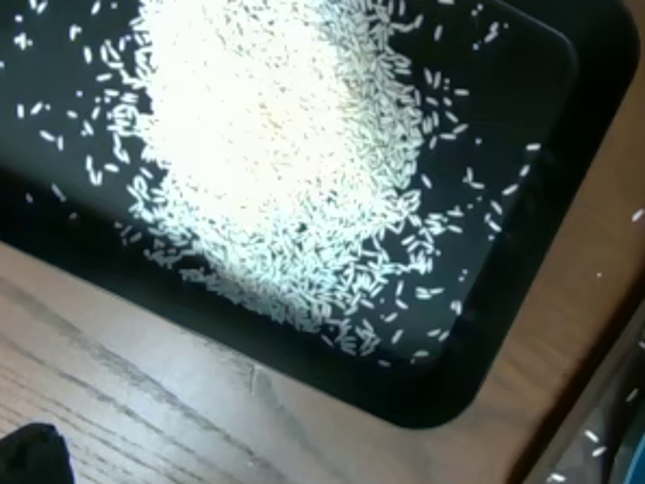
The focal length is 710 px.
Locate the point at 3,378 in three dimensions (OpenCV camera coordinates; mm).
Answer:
(-135, 58, 313)

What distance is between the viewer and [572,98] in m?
0.30

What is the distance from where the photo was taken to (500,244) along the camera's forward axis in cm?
30.2

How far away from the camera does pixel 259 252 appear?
0.998 ft

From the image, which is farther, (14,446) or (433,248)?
(433,248)

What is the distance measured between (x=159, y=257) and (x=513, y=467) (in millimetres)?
182

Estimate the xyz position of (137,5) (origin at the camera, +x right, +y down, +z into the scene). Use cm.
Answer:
(-7.6, -9.9, 29.5)

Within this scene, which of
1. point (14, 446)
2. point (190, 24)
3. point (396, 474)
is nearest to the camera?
point (14, 446)

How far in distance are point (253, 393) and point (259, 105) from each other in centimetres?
12.5

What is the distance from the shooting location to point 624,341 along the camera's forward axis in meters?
0.31

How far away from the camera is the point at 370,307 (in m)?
0.31

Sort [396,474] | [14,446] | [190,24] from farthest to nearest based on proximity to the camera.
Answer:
[396,474] > [190,24] > [14,446]

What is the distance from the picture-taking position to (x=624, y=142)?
301mm

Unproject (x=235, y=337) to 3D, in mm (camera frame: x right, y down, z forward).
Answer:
(-35, 39, 300)

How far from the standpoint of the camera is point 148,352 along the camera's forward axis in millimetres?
312

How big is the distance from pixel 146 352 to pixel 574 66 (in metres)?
0.22

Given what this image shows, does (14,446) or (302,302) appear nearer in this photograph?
(14,446)

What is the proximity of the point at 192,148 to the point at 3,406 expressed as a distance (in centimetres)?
13.7

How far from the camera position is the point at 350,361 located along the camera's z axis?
0.31m

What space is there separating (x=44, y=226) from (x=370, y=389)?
0.15 metres

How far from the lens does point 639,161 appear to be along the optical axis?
30.2 centimetres

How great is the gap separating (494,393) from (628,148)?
0.12 metres
